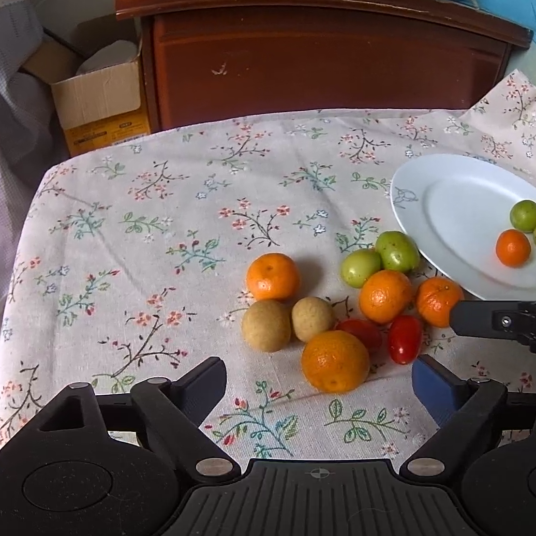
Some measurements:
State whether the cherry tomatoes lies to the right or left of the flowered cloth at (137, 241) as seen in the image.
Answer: right
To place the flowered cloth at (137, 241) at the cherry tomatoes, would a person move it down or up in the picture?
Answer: down
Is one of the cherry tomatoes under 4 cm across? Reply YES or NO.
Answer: YES
